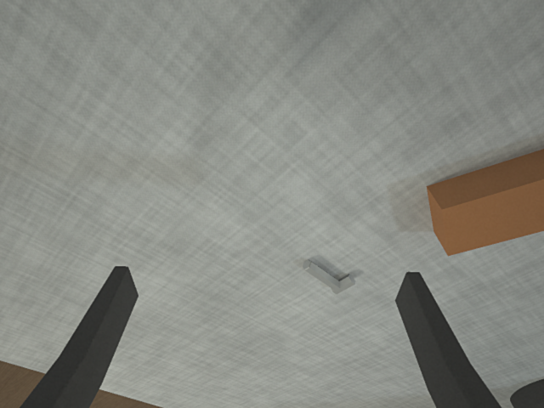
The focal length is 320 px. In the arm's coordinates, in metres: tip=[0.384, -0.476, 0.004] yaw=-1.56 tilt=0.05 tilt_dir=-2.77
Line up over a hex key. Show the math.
Hex key: at (329, 278)
Going straight down, the gripper lands at: (267, 177)
Offset right in the image: about 0.039 m
Offset up in the image: about -0.071 m
Image right, in the arm's axes = (cos(yaw), sin(yaw)) = (cos(-1.56), sin(-1.56)) = (0.011, -1.000)
Image up, in the arm's axes = (-sin(yaw), cos(yaw)) = (1.000, 0.011)
Move = offset right * image right + offset up * image up = 0.039 * (0.011, -1.000) + (-0.071) * (1.000, 0.011) = (-0.071, -0.040) m
Goal = tip + move = (0.384, -0.476) + (-0.071, -0.040) = (0.313, -0.516) m
Distance to move = sqrt((-0.071)^2 + (-0.040)^2) = 0.081 m
Lined up before moving (within 0.02 m)? 0.081 >= 0.02, so no
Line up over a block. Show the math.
Block: at (489, 204)
Going straight down, the gripper lands at: (267, 177)
Offset right in the image: about 0.100 m
Offset up in the image: about -0.001 m
Image right, in the arm's axes = (cos(yaw), sin(yaw)) = (cos(-1.56), sin(-1.56)) = (0.011, -1.000)
Image up, in the arm's axes = (-sin(yaw), cos(yaw)) = (1.000, 0.011)
Move = offset right * image right + offset up * image up = 0.100 * (0.011, -1.000) + (-0.001) * (1.000, 0.011) = (0.000, -0.100) m
Goal = tip + move = (0.384, -0.476) + (0.000, -0.100) = (0.384, -0.576) m
Distance to move = sqrt(0.000^2 + (-0.100)^2) = 0.100 m
Lined up before moving (within 0.02 m)? 0.100 >= 0.02, so no
